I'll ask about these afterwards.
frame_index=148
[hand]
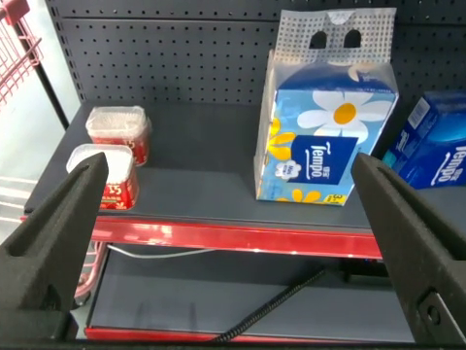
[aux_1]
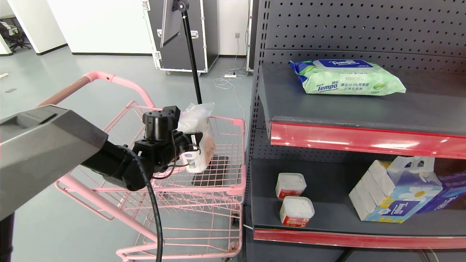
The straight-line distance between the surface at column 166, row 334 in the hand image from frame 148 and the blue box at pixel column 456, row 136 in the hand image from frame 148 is 0.70 m.
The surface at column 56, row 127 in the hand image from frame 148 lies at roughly 1.28 m from the camera.
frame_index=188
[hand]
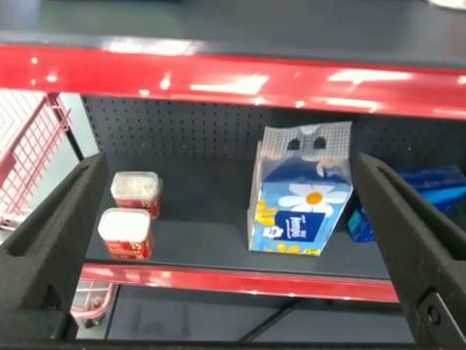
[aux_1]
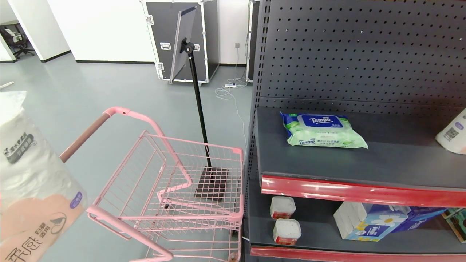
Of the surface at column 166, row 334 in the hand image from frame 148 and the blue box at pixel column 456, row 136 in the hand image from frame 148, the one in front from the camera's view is the blue box at pixel column 456, row 136 in the hand image from frame 148.
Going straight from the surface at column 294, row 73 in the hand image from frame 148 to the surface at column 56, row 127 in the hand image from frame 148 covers 1.23 m.
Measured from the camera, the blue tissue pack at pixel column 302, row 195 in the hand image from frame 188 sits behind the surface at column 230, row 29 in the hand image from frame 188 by 0.19 m.
